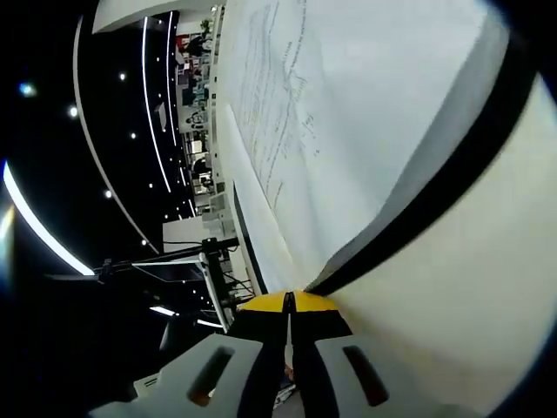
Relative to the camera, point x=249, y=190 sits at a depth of 9.2 inches.
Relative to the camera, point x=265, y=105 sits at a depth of 3.9 inches.
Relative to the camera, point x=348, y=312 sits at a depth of 3.3 inches.
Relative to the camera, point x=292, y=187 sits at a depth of 3.5 inches.
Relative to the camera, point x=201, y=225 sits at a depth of 171.3 inches.
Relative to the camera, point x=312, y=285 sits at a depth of 4.2 inches.
